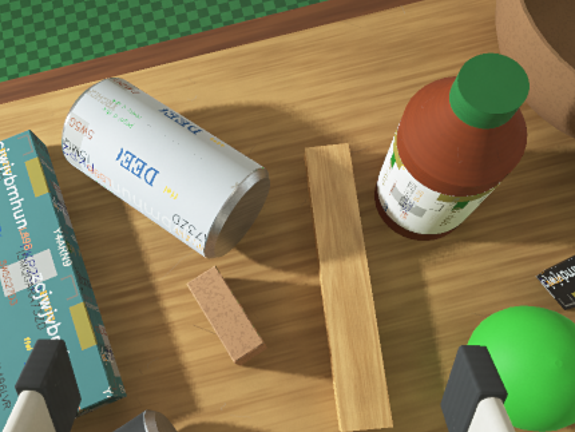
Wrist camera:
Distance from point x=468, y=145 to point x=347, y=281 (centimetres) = 12 cm
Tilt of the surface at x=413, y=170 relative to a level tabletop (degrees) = 89 degrees
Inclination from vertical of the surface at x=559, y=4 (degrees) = 90 degrees
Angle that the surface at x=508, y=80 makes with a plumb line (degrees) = 90 degrees
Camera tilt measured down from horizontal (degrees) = 71 degrees
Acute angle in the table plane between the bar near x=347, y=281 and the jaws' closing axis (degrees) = 84 degrees
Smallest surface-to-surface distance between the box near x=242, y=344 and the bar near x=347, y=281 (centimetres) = 4 cm
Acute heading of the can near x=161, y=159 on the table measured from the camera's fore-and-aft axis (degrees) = 53 degrees
